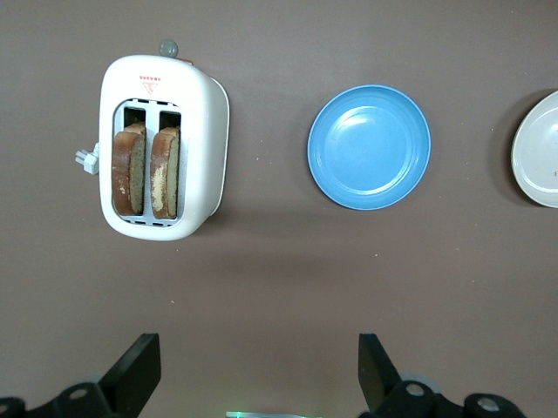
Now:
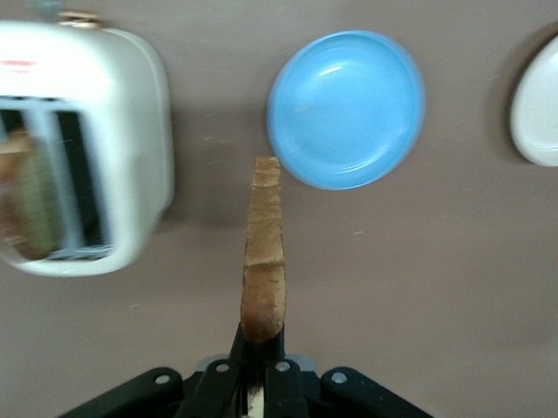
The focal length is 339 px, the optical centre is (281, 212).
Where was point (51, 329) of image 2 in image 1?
[101, 314]
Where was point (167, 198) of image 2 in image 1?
[219, 202]
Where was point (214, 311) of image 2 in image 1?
[243, 316]
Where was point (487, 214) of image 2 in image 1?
[497, 250]
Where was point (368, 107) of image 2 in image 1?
[387, 144]
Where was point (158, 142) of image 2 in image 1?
[222, 152]
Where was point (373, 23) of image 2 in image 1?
[393, 82]
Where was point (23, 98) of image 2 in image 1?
[148, 101]
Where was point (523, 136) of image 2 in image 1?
[525, 179]
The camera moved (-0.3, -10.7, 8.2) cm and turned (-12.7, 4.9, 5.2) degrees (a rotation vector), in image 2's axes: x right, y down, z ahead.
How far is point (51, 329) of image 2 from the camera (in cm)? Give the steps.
Match in image 1: (101, 314)
Lens distortion: small
Corrected for the turn = (101, 314) rotated by (12.7, -4.9, -5.2) degrees = (78, 256)
Shift in y = 256 - 329 = -73 px
Pixels from centre = 256 - 212 = 44 px
Depth = (focal length · move down - pixels from centre · move ahead) / shift = (339 · (-10.7) - 44 · 8.2) / (-73) = (-3627.3 - 360.8) / (-73) = -3988.1 / (-73) = 54.6 cm
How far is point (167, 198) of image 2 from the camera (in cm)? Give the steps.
Match in image 1: (219, 202)
Lens distortion: small
Corrected for the turn = (219, 202) rotated by (12.7, -4.9, -5.2) degrees = (182, 132)
Shift in y = 132 - 198 = -66 px
Pixels from centre = 132 - 212 = -80 px
Depth = (focal length · move down - pixels from centre · move ahead) / shift = (339 · (-10.7) - (-80) · 8.2) / (-66) = (-3627.3 - (-656)) / (-66) = -2971.3 / (-66) = 45.0 cm
